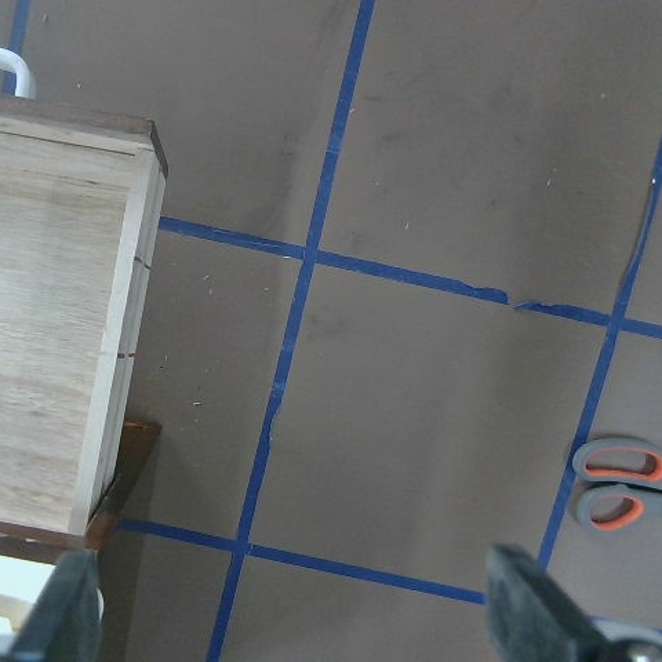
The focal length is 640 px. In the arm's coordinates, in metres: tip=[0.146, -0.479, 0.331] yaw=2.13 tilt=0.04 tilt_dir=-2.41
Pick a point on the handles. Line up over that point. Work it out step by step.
Handles: pixel (600, 473)
Going straight down, the gripper lands at: (262, 379)
Gap right in the image ≈ 0.259 m
Gap up in the image ≈ -0.081 m
Image right, in the arm's axes = (cos(yaw), sin(yaw)) = (cos(2.13), sin(2.13)) = (-0.531, 0.848)
Image up, in the arm's axes = (-sin(yaw), cos(yaw)) = (-0.848, -0.531)
Move = gap right · image right + gap up · image up = 0.259 · (-0.531, 0.848) + (-0.081) · (-0.848, -0.531) = (-0.069, 0.263) m
New position = tip + move = (0.146, -0.479) + (-0.069, 0.263) = (0.077, -0.216) m
Length of the move = √((-0.069)² + 0.263²) = 0.272 m
Lined up before moving (within 0.02 m)? 0.272 ≥ 0.02, so no
